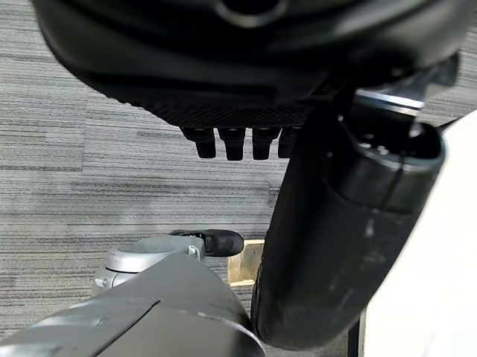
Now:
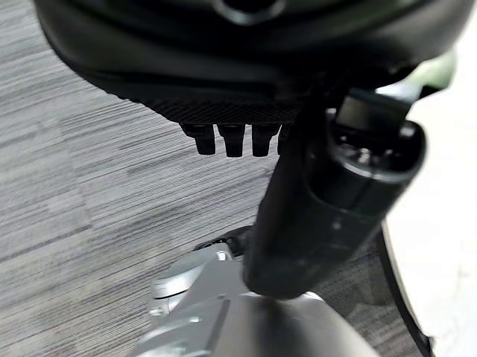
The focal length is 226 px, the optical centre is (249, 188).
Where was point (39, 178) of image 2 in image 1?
[50, 104]
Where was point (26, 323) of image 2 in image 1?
out of view
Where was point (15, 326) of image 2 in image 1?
out of view
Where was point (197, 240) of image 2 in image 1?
[178, 225]
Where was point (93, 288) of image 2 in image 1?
[56, 231]
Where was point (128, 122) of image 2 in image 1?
hidden
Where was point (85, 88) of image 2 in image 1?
hidden
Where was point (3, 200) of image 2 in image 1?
[6, 110]
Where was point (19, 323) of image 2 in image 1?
out of view
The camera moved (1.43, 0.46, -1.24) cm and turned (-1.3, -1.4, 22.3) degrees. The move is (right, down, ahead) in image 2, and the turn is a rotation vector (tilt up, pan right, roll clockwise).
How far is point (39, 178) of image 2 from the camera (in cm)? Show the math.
In image 1: (50, 104)
Lens distortion: small
Corrected for the turn = (50, 104) rotated by (1.3, 1.4, -22.3) degrees = (41, 180)
Shift in x = 41 − 39 = 2 px, too small to triangulate
Depth by eye ≈ 59.5 cm
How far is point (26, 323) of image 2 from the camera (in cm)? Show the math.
In image 1: out of view, so can't triangulate
Depth by eye ≈ 53.6 cm
